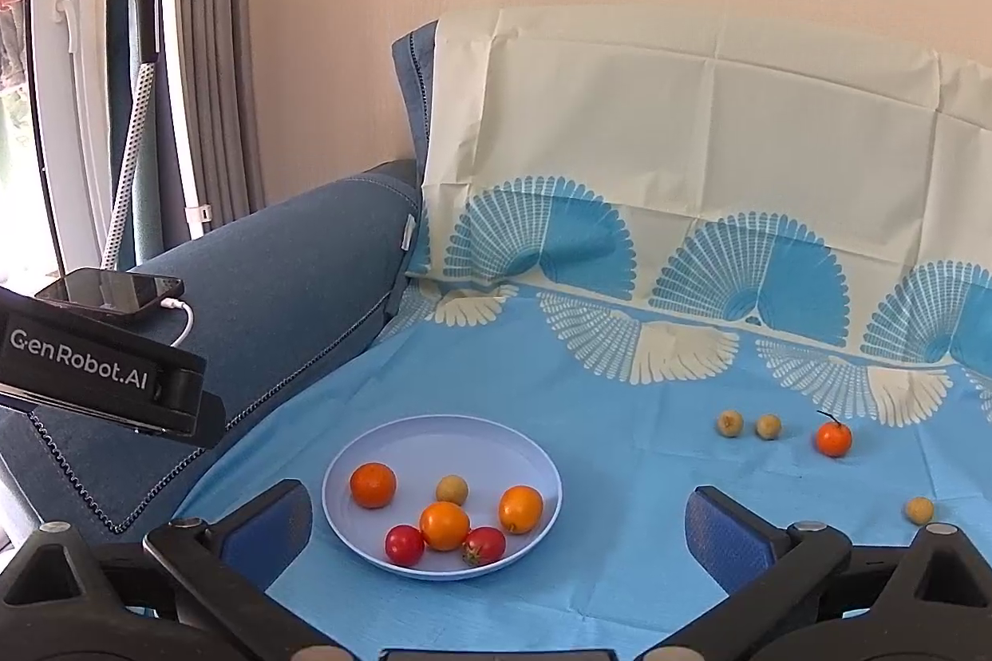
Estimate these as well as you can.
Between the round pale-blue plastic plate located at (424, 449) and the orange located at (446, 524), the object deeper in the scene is the round pale-blue plastic plate.
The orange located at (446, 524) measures 1.4in across.
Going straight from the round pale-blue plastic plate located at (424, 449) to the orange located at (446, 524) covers 4.7in.
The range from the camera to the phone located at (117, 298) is 17.3in.
